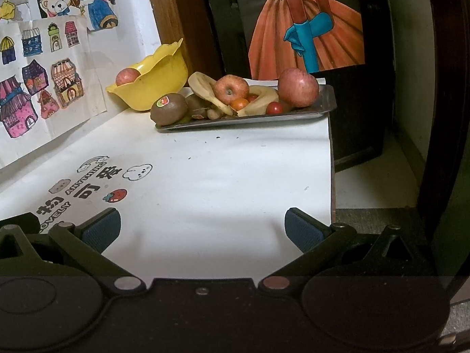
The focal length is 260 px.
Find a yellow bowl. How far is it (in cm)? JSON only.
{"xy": [162, 84], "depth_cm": 53.6}
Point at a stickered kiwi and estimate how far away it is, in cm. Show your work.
Position in the image: (169, 109)
Edge pixels: (150, 118), (187, 102)
Size in pixels = √((187 − 150)² + (118 − 102)²) = 40 px
Actual size ≈ 6.6 cm
Distance from the camera = focal length × actual size ÷ size in pixels = 260 × 6.6 ÷ 40 = 42.9 cm
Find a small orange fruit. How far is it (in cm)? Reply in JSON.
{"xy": [239, 104], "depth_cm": 41.4}
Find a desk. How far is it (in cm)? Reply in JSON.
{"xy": [234, 173], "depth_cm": 27.5}
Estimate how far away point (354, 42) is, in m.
0.924
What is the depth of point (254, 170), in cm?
27.0
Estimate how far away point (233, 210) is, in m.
0.222
